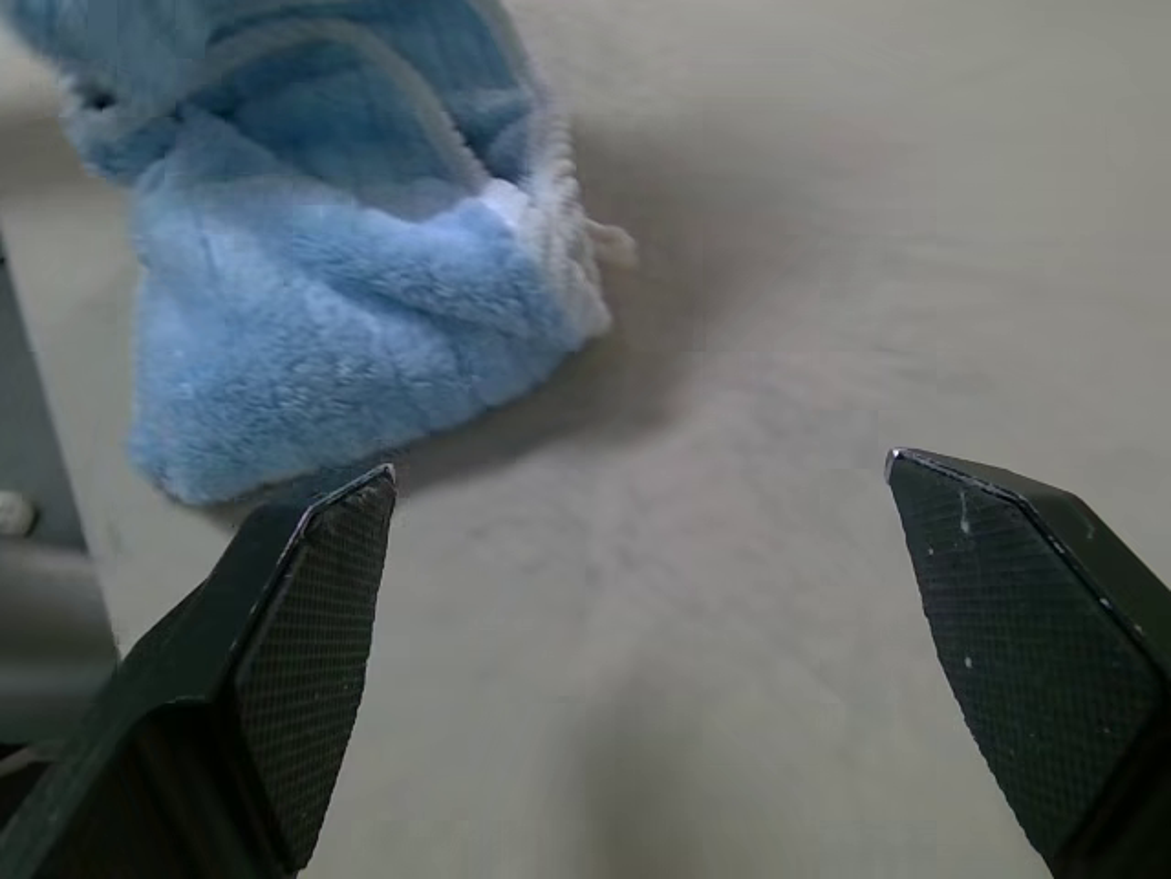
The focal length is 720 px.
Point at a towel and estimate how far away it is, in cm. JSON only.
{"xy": [363, 242], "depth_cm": 15.0}
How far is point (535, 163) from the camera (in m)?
0.173
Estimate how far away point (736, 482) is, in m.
0.161
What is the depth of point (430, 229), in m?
0.152
